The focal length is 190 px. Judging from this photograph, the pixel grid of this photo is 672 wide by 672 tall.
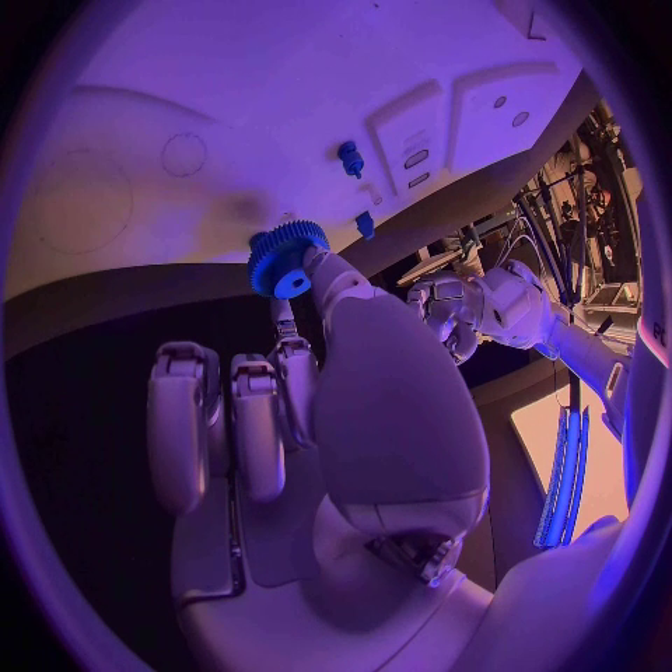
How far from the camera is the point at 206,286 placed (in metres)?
0.219

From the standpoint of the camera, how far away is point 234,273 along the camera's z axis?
0.231 m

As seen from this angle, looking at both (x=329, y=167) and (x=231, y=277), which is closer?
(x=329, y=167)

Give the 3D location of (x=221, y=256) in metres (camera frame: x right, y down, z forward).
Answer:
(-0.109, -0.064, 0.167)

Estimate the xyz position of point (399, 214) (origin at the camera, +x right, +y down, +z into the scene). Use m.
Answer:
(0.107, -0.148, 0.257)

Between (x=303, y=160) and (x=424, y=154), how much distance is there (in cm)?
10.8

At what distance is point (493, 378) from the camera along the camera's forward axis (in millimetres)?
2240

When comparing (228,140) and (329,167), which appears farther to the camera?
(329,167)

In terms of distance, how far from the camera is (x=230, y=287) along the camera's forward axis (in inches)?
10.18

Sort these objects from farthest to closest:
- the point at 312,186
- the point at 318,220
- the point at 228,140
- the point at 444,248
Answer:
the point at 444,248, the point at 318,220, the point at 312,186, the point at 228,140

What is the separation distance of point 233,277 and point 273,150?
0.182 m

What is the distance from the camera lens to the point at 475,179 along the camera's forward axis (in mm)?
209

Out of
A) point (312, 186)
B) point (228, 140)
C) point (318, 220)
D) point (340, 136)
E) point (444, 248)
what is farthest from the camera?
point (444, 248)

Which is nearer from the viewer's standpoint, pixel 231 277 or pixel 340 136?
pixel 340 136

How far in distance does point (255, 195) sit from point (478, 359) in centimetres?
321.1

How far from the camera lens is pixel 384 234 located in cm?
32.0

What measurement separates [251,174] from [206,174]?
0.029 metres

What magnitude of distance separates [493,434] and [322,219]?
2.515 meters

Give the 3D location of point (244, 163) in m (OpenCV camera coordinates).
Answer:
(-0.051, -0.082, 0.088)

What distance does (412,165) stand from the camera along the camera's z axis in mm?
137

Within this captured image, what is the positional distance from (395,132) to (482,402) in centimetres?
297.6

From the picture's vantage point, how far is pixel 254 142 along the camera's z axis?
0.079 meters

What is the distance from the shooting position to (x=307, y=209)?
0.162m
